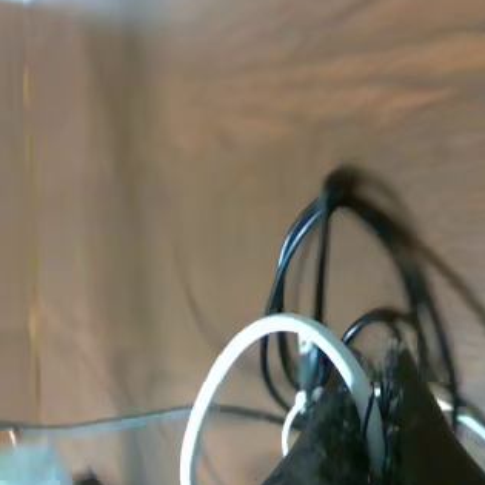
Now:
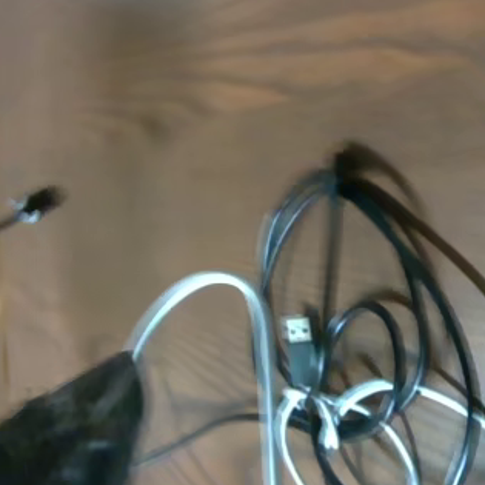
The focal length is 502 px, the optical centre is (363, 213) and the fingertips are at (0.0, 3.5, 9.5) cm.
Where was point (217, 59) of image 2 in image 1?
[240, 93]
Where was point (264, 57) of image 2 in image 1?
[281, 92]
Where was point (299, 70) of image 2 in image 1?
[310, 101]
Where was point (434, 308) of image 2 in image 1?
[429, 322]
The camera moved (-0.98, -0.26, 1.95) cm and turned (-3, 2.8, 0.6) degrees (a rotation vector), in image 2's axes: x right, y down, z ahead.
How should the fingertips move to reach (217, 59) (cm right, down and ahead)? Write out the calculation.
Match in image 1: (240, 93)
Lens distortion: small
With the camera's turn undone = (240, 93) rotated by (3, -2.8, -0.6) degrees = (210, 64)
Disparity in x = 210 - 217 = -7 px, too small to triangulate
Estimated depth ~ 29.7 cm
Right of the camera = (x - centre x) * depth / focal length = (217 - 363) * 29.7 / 502 = -8.6 cm
Down from the camera = (y - centre y) * depth / focal length = (59 - 213) * 29.7 / 502 = -9.1 cm
Offset = (right, down, depth) - fingertips = (-8.6, -9.1, 29.7) - (0.0, 3.5, 9.5) = (-8.6, -12.6, 20.2) cm
Between the fingers? no
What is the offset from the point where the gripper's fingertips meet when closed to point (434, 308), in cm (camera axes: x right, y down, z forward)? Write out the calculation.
Match in image 1: (429, 322)
Lens distortion: small
With the camera's turn undone = (429, 322) rotated by (3, -2.8, -0.6) degrees = (405, 294)
Disparity in x = 405 - 434 = -29 px
Pixels from centre = 405 - 363 = 42 px
Depth = (focal length * move right - pixels from centre * move ahead) / disparity = (502 * (-0.98) - 42 * 1.95) / (-29) = (-491.96 - 81.9) / (-29) = -573.86 / (-29) = 19.8 cm
Right of the camera = (x - centre x) * depth / focal length = (434 - 363) * 19.8 / 502 = 2.8 cm
Down from the camera = (y - centre y) * depth / focal length = (308 - 213) * 19.8 / 502 = 3.7 cm
Offset = (right, down, depth) - fingertips = (2.8, 3.7, 19.8) - (0.0, 3.5, 9.5) = (2.8, 0.2, 10.3) cm
Between the fingers? no
